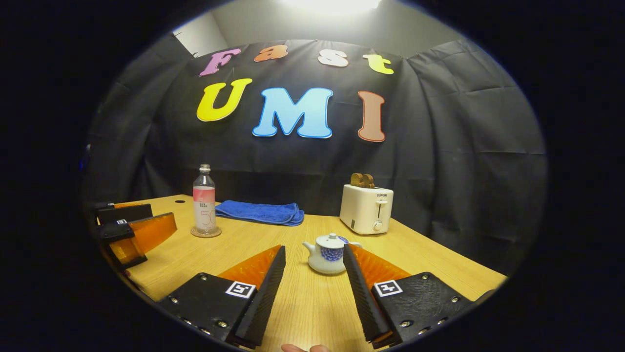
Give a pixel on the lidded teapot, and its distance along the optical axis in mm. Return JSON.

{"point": [328, 254], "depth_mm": 232}

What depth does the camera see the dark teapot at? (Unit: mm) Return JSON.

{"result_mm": null}

